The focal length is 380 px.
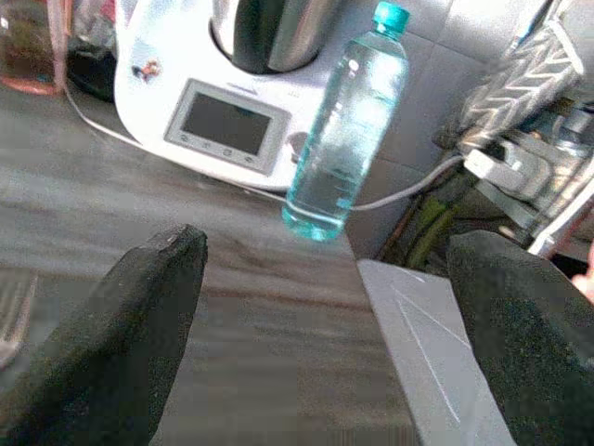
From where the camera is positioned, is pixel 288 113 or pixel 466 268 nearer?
pixel 466 268

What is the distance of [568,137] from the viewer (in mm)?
512

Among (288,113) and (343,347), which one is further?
(288,113)

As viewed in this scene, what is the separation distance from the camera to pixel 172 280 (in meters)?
0.077

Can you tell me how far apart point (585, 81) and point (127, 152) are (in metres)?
0.594

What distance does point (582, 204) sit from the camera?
1.367 ft

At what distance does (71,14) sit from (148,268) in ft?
1.911

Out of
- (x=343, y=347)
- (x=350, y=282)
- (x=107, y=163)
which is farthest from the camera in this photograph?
(x=107, y=163)

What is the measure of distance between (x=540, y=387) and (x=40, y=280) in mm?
268

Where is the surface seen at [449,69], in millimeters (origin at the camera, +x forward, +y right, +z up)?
(668, 275, 269)

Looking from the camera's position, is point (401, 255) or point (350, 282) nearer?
point (350, 282)

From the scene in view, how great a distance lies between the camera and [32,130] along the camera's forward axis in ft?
1.356

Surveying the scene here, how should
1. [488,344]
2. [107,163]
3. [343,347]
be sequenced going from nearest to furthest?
[488,344]
[343,347]
[107,163]

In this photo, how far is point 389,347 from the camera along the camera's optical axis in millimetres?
299

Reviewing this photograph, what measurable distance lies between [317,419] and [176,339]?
173 millimetres

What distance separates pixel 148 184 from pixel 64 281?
165 millimetres

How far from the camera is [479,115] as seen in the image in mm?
567

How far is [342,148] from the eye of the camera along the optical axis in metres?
0.361

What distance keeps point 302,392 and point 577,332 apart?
20.0 centimetres

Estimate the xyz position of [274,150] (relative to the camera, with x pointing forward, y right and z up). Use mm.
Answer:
(437, -26, 79)

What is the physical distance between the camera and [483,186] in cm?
57.0

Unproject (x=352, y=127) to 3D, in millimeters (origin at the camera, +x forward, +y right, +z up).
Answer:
(349, 52, 85)

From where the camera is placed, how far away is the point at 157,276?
0.237 ft
